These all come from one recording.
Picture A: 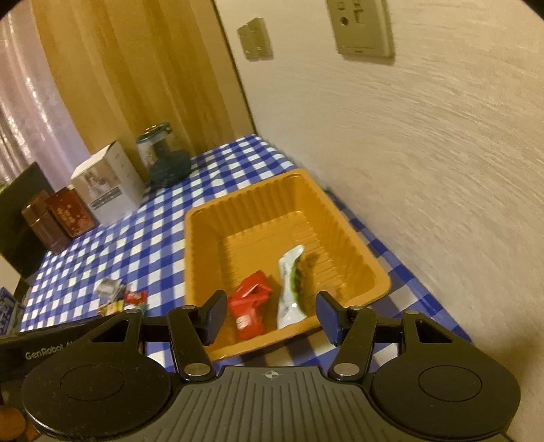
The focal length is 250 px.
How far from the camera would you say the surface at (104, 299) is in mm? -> 427
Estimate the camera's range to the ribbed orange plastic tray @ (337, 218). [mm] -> 317
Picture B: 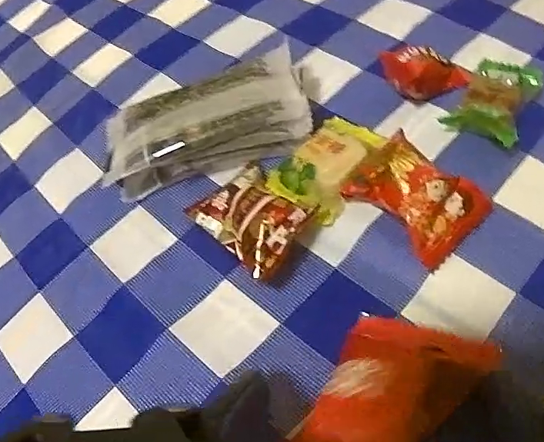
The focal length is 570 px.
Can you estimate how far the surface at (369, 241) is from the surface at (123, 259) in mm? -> 96
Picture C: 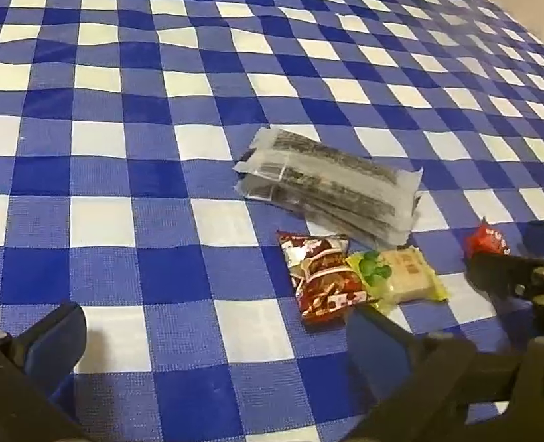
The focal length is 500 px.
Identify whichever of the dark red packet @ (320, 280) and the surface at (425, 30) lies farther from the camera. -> surface at (425, 30)
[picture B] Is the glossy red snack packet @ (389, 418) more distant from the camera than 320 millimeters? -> No.
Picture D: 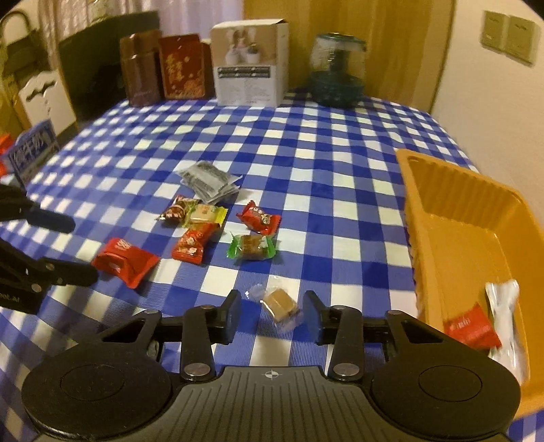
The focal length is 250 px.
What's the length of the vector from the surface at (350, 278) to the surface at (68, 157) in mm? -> 541
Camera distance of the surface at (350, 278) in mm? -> 220
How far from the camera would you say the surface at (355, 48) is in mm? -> 384
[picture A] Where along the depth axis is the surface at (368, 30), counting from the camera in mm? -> 168
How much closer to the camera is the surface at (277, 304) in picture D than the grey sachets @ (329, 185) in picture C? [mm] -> 35
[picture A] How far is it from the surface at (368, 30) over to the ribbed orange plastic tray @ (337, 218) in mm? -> 227
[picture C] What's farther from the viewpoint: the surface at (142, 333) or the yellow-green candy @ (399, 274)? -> yellow-green candy @ (399, 274)
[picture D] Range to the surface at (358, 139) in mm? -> 399
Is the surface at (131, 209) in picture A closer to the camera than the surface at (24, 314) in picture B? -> No.
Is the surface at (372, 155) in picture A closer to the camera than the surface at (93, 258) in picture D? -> No.
